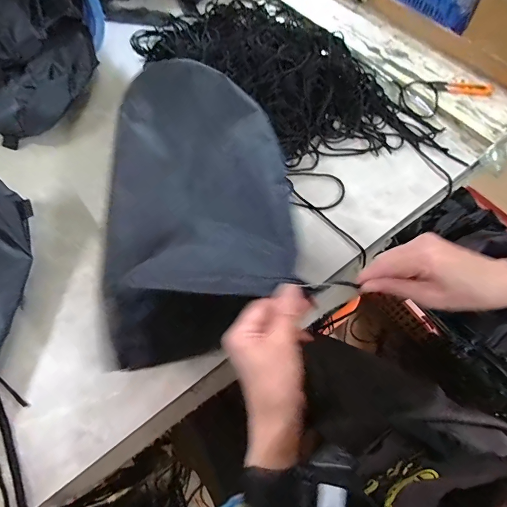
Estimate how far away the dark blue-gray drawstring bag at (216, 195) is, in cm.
41.4
